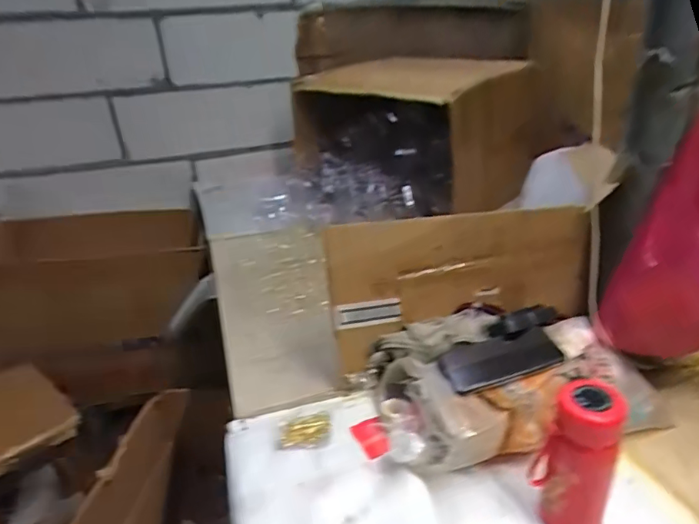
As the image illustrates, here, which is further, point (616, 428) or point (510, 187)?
point (510, 187)

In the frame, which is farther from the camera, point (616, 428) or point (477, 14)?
point (477, 14)

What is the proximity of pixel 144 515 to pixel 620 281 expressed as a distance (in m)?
1.141

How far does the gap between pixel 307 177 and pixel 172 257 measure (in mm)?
451

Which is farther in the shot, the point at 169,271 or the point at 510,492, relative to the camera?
the point at 169,271

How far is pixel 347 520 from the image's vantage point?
60.7cm

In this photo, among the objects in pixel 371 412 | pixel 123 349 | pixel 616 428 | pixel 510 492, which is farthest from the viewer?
pixel 123 349

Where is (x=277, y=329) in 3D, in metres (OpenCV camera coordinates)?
(-0.139, 0.131, 1.025)

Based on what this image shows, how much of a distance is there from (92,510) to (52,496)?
2.246 feet

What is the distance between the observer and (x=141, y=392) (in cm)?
159.7

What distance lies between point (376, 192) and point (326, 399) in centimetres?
77.7

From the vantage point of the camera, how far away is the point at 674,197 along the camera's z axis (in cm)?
63.6

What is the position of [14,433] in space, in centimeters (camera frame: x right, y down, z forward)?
(-83.0, 42.8, 134.4)

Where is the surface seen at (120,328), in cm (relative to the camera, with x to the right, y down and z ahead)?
(-65.7, 19.2, 154.4)

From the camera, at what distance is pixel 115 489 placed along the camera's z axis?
1.197 metres

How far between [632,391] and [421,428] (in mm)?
305

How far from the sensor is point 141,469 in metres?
1.231

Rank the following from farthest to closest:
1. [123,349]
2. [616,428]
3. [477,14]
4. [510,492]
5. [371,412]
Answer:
[123,349] → [477,14] → [371,412] → [510,492] → [616,428]

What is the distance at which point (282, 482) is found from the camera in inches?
26.30

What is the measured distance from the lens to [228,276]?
128.8 centimetres

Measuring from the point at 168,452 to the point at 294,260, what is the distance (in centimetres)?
54.4

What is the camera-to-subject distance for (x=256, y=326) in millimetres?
1040

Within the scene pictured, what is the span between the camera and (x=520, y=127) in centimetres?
147.4
